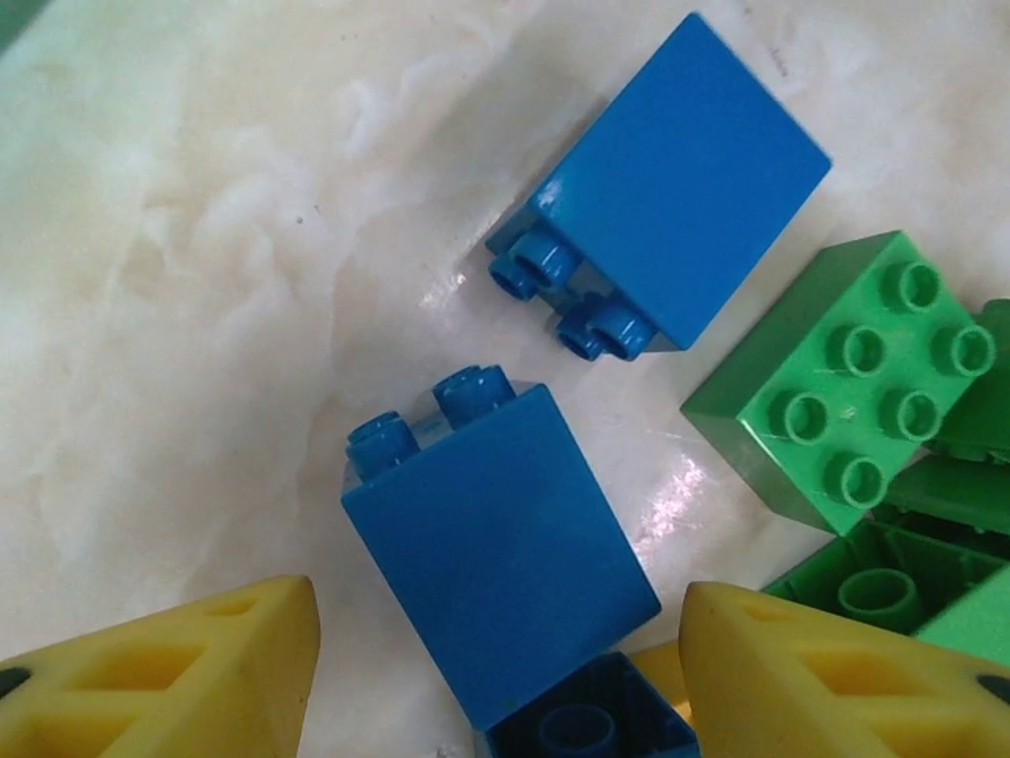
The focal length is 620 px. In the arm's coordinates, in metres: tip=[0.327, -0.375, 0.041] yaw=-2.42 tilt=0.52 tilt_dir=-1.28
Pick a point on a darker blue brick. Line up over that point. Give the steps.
Darker blue brick: pixel (592, 730)
Going straight down, the gripper lands at: (499, 610)
Error right in the picture ≈ 0.019 m
Error up in the picture ≈ -0.024 m
Picture right, in the arm's axes = (cos(yaw), sin(yaw)) = (cos(-2.42), sin(-2.42)) = (-0.751, -0.661)
Picture up, in the arm's axes = (-sin(yaw), cos(yaw)) = (0.661, -0.751)
Move = error right * picture right + error up * picture up = 0.019 * (-0.751, -0.661) + (-0.024) * (0.661, -0.751) = (-0.030, 0.005) m
Goal = tip + move = (0.327, -0.375) + (-0.030, 0.005) = (0.297, -0.370) m
Distance to move = sqrt((-0.030)^2 + 0.005^2) = 0.030 m
Lined up before moving (within 0.02 m)? 0.030 >= 0.02, so no
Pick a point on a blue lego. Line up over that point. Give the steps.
Blue lego: pixel (480, 529)
Going straight down, the gripper lands at: (499, 610)
Error right in the picture ≈ -0.004 m
Error up in the picture ≈ 0.015 m
Picture right, in the arm's axes = (cos(yaw), sin(yaw)) = (cos(-2.42), sin(-2.42)) = (-0.751, -0.661)
Picture up, in the arm's axes = (-sin(yaw), cos(yaw)) = (0.661, -0.751)
Move = error right * picture right + error up * picture up = -0.004 * (-0.751, -0.661) + 0.015 * (0.661, -0.751) = (0.013, -0.009) m
Goal = tip + move = (0.327, -0.375) + (0.013, -0.009) = (0.340, -0.384) m
Distance to move = sqrt(0.013^2 + (-0.009)^2) = 0.016 m
Lined up before moving (within 0.02 m)? 0.016 < 0.02, so yes
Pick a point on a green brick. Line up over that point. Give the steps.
Green brick: pixel (852, 379)
Going straight down, the gripper lands at: (499, 610)
Error right in the picture ≈ 0.065 m
Error up in the picture ≈ 0.036 m
Picture right, in the arm's axes = (cos(yaw), sin(yaw)) = (cos(-2.42), sin(-2.42)) = (-0.751, -0.661)
Picture up, in the arm's axes = (-sin(yaw), cos(yaw)) = (0.661, -0.751)
Move = error right * picture right + error up * picture up = 0.065 * (-0.751, -0.661) + 0.036 * (0.661, -0.751) = (-0.025, -0.070) m
Goal = tip + move = (0.327, -0.375) + (-0.025, -0.070) = (0.302, -0.445) m
Distance to move = sqrt((-0.025)^2 + (-0.070)^2) = 0.074 m
Lined up before moving (within 0.02 m)? 0.074 >= 0.02, so no
